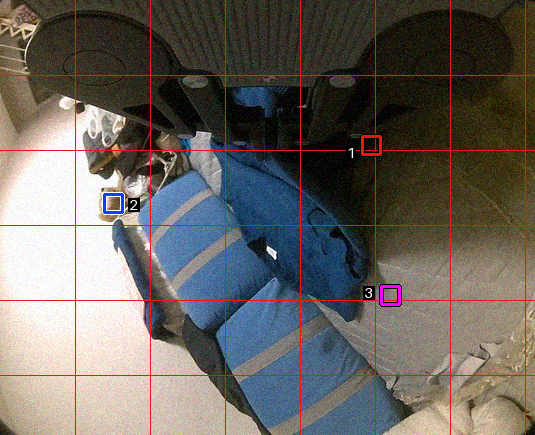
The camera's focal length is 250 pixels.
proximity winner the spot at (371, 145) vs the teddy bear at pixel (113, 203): the spot at (371, 145)
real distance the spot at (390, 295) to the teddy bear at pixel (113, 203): 1351 millimetres
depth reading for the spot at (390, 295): 376 millimetres
